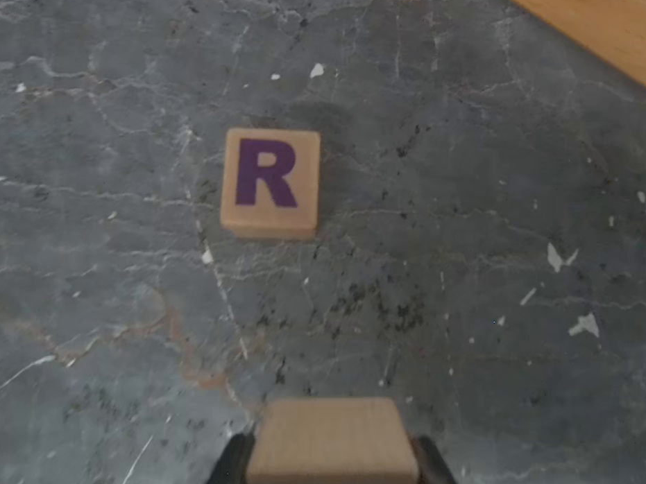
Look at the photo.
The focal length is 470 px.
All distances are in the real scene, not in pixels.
The distance from the point at x=119, y=168 to the point at x=258, y=464 is 127 mm.
The estimated depth of the point at x=463, y=268 from the camera is 171 mm.
Along the camera's viewing axis, the point at x=145, y=449 is 166 mm out.
The point at x=119, y=168 is at a depth of 174 mm.
